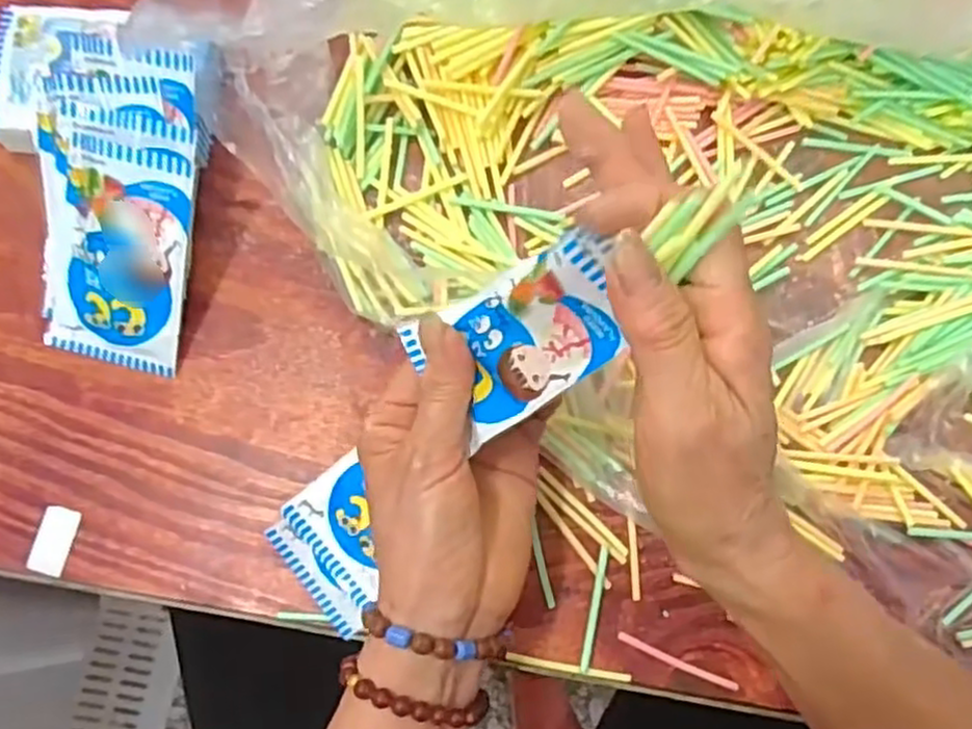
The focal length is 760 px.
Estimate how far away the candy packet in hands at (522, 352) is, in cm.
28.2
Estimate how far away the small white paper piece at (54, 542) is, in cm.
37.4
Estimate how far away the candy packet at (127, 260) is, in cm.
37.4
